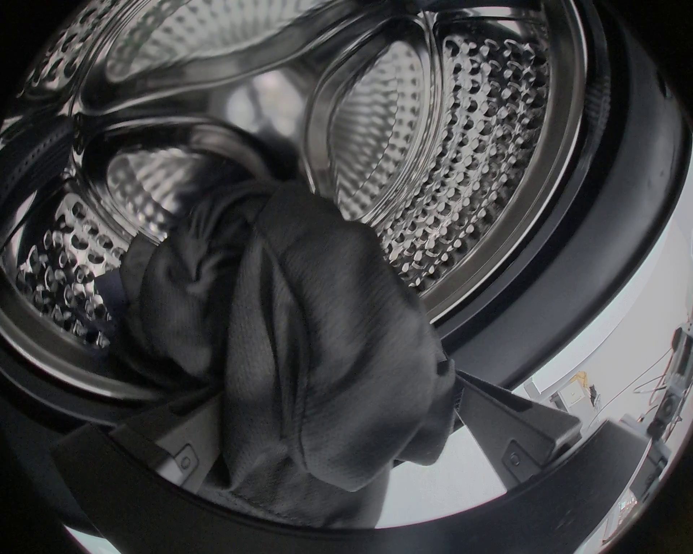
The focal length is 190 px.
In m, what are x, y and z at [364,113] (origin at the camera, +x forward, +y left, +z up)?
(0.185, -0.022, 0.201)

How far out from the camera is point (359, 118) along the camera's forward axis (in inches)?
7.42

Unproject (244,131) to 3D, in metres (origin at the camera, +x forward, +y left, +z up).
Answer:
(0.145, 0.103, 0.148)

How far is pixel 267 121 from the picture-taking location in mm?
145

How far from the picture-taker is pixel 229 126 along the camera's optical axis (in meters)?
0.136

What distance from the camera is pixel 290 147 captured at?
17.4 centimetres

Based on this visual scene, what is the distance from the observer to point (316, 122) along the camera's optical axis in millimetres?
164

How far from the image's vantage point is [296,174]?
0.656ft

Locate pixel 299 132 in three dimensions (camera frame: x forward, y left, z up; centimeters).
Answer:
(16.4, 4.9, 15.2)

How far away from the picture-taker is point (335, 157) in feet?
0.699

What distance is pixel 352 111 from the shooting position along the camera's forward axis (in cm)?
17.7

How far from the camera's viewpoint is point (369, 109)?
7.15 inches
